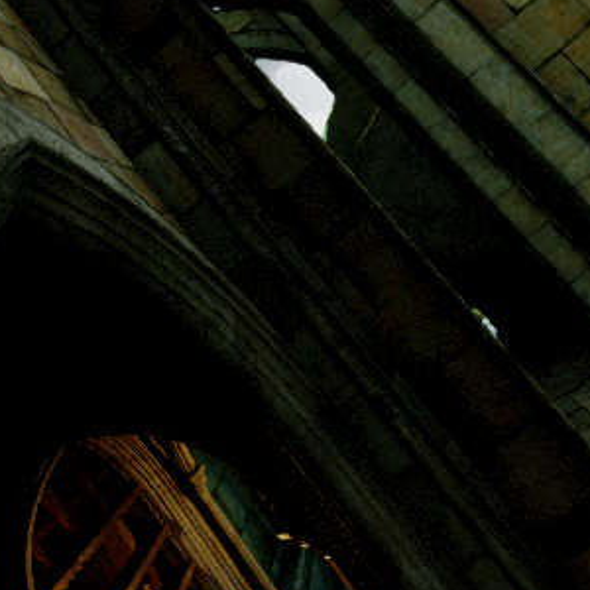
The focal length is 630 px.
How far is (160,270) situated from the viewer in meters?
3.16

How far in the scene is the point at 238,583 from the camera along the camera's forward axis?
8.68 m

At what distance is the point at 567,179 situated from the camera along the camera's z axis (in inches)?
303

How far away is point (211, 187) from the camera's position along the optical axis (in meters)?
3.89

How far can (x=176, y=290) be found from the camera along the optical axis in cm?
324

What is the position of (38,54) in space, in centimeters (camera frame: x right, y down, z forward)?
(-166, -157, 367)

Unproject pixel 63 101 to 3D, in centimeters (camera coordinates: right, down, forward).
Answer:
(-138, -116, 345)

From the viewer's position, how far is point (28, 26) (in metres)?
3.87

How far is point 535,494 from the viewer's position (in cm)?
416

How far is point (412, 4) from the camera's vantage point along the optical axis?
7.57 metres

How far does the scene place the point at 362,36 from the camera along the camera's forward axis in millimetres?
11710

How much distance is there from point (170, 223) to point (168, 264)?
14.2 inches

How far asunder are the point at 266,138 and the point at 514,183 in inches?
347

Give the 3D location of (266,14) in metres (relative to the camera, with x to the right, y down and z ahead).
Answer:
(-0.76, -7.55, 16.09)
